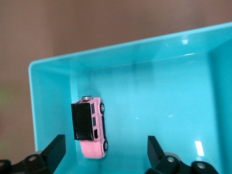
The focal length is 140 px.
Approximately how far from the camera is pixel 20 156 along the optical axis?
368 millimetres

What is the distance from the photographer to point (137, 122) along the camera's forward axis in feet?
0.897

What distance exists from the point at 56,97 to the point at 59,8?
0.697 ft

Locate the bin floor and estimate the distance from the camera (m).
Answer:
[163,101], 0.259 m

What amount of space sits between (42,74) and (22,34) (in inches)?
7.62

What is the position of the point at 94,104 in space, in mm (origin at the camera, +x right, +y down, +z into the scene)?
(-44, 33, 269)

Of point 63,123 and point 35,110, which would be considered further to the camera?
point 63,123

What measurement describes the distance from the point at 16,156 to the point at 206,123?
460 millimetres

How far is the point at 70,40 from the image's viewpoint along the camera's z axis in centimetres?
31.9

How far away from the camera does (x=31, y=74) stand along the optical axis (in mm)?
236

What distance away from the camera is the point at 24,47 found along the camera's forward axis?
14.28 inches

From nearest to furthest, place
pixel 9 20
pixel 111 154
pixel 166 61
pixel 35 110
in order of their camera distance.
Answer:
1. pixel 35 110
2. pixel 166 61
3. pixel 111 154
4. pixel 9 20

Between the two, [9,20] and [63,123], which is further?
[9,20]

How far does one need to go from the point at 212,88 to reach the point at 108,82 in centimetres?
18.8

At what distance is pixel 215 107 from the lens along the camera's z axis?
0.765ft

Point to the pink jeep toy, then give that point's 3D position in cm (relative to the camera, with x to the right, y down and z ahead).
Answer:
(90, 126), at (-4.9, 7.2, 25.7)

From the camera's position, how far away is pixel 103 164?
29.3 centimetres

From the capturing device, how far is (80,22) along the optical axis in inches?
12.27

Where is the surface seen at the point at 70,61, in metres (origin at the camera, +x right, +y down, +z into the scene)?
(-0.081, -0.045, 0.246)
